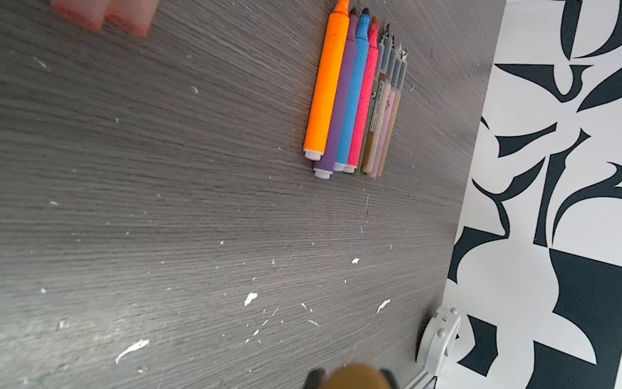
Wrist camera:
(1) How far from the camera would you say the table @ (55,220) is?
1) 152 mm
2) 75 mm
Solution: 1
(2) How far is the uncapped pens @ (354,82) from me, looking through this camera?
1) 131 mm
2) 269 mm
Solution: 2
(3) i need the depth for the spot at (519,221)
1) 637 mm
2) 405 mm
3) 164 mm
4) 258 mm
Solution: 1
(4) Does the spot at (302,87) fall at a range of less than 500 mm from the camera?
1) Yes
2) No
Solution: 1
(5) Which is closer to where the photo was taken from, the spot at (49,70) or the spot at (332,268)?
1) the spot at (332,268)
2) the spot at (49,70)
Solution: 2
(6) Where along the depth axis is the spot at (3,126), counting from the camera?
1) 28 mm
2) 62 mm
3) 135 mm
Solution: 3
